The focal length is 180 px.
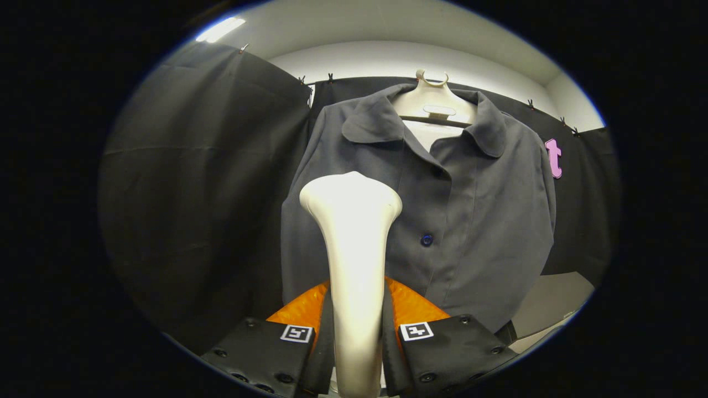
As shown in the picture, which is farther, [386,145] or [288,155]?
[288,155]

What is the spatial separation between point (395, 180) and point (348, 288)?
16.4cm

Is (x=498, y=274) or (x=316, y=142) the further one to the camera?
(x=316, y=142)

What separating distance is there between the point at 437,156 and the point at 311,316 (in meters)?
0.23

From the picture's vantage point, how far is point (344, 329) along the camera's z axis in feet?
0.28

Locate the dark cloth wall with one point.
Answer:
[199,193]

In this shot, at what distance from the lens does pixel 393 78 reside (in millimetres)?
897

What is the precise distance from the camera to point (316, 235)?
0.777 ft

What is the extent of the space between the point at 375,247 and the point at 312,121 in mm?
1268

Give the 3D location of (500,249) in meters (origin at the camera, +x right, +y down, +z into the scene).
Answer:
(0.189, 0.066, 0.182)

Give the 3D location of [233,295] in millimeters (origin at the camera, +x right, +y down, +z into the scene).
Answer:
(-533, 430, 529)

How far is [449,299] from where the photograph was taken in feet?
0.63

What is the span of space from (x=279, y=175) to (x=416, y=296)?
0.90 metres

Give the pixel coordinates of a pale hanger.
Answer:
(433, 105)

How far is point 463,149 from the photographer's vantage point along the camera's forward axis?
202mm

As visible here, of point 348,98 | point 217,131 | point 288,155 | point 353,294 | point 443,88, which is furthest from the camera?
point 348,98

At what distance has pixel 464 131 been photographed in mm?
184

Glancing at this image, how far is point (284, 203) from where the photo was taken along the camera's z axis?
0.24 metres

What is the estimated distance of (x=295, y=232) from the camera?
0.770 feet
